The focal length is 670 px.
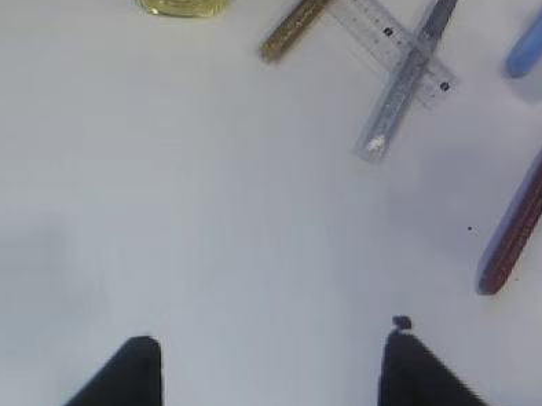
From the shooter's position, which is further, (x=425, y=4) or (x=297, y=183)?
(x=425, y=4)

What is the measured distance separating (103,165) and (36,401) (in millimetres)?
135

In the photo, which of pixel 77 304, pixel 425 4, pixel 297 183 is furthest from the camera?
pixel 425 4

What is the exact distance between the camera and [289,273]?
396 millimetres

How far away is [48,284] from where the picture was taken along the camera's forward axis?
37.6cm

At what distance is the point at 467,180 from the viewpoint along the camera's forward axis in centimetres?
42.7

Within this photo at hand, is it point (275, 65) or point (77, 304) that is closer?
point (77, 304)

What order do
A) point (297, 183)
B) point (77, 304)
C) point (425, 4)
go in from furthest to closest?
point (425, 4), point (297, 183), point (77, 304)

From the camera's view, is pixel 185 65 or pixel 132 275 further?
pixel 185 65

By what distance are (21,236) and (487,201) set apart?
0.280 meters

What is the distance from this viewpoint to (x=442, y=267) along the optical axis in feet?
1.343

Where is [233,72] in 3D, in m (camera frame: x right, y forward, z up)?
(-0.024, 0.425, 0.082)

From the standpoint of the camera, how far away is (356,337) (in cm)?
39.1

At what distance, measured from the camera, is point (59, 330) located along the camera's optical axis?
37.0 cm

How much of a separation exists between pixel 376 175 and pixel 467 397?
1.082ft

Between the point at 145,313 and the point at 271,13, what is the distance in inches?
8.16

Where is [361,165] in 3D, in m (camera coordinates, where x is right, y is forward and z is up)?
(0.056, 0.420, 0.023)

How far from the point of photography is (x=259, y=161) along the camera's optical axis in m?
0.412

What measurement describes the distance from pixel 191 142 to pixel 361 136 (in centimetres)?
10.6

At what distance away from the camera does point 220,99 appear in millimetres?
419

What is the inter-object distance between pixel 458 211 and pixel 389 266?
58 millimetres

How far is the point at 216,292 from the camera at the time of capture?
0.387 metres

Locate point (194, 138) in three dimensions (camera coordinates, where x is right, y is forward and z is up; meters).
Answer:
(-0.046, 0.410, 0.039)
